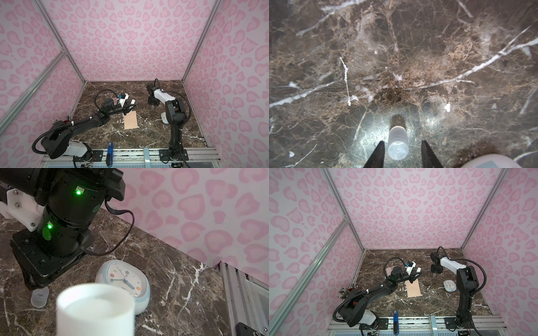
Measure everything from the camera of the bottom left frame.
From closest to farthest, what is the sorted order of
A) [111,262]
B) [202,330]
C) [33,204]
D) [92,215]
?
[92,215] < [33,204] < [111,262] < [202,330]

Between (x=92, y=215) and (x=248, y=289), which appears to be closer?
(x=92, y=215)

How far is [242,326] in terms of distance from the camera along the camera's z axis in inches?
20.54

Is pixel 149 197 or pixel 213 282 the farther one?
pixel 149 197

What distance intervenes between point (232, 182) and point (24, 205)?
0.536 m

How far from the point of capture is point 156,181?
2.128 ft

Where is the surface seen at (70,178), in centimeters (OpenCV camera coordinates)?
(-5.9, -6.3, 18.9)

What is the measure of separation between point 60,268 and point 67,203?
0.086 meters

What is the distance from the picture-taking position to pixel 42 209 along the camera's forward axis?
10.09 inches

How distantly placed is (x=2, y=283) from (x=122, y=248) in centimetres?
28.7

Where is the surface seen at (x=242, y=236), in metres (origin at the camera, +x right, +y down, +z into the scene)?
(0.290, -0.045, 0.675)

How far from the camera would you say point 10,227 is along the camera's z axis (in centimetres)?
43.1

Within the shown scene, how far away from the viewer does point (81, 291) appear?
0.230ft

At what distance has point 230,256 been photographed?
70.9 cm

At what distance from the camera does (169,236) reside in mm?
721

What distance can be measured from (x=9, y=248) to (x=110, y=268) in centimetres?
20.0

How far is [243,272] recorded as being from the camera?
722 millimetres

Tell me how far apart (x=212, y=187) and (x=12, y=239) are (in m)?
0.545

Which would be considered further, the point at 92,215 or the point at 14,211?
the point at 14,211

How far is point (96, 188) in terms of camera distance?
200mm

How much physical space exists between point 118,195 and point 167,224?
0.499m

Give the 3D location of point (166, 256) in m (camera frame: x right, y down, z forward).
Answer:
(0.078, 0.008, 0.606)

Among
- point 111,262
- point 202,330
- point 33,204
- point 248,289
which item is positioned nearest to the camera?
point 33,204
